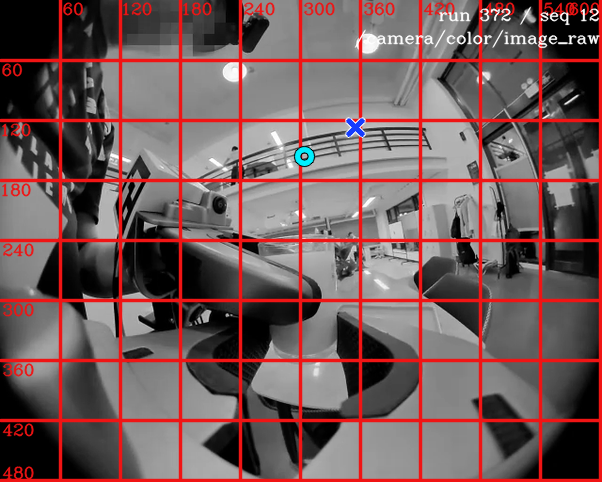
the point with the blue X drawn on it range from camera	3.07 metres
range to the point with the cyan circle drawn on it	3.24 metres
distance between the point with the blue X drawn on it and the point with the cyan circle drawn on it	1.67 metres
